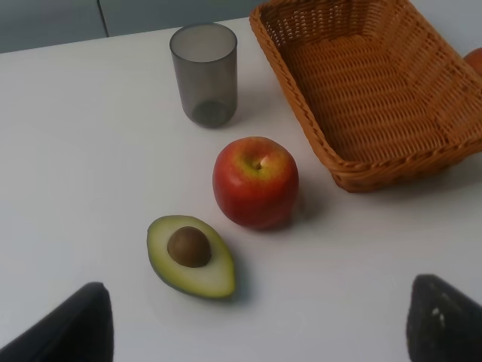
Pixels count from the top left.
Operator: Suppose a robot must pull the woven basket at column 385, row 99, not push it, so it ends up further off-centre in the image. Which side of the woven basket at column 385, row 99 should the gripper hold, left or right?
Robot: right
Operator: From the wrist camera's view, if the gripper slides right, is it moving toward or away from the grey translucent cup?
Robot: away from
